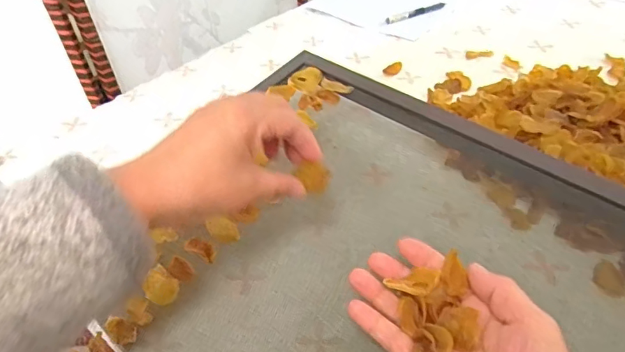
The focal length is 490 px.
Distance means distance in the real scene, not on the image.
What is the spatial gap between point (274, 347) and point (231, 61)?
468 millimetres

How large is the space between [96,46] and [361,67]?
36.9cm

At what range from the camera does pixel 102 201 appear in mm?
261

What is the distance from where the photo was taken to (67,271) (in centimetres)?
25.4

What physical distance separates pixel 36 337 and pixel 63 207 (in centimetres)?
6.9

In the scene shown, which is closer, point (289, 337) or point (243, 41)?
point (289, 337)

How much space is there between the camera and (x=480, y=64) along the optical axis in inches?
24.77

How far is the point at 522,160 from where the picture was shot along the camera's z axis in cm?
45.2

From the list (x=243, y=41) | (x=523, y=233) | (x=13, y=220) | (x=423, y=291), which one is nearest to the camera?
(x=13, y=220)

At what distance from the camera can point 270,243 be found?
431mm

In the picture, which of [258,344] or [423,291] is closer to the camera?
[423,291]

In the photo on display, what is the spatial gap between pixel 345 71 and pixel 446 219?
191mm

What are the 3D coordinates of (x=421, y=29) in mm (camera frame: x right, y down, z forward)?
(157, -212, 708)

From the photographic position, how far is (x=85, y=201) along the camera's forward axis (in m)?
0.26

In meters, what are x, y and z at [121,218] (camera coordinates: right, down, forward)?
(-0.103, 0.023, 0.265)

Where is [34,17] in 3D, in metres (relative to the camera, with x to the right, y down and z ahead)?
(-0.363, -0.207, 0.639)

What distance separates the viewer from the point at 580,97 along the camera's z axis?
0.49 m

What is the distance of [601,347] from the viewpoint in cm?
33.5

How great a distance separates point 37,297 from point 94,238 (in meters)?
0.04

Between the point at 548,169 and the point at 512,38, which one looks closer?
the point at 548,169

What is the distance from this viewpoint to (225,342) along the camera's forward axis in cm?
36.2

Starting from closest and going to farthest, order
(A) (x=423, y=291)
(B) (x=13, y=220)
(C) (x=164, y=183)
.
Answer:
1. (B) (x=13, y=220)
2. (C) (x=164, y=183)
3. (A) (x=423, y=291)

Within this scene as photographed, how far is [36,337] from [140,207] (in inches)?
3.29
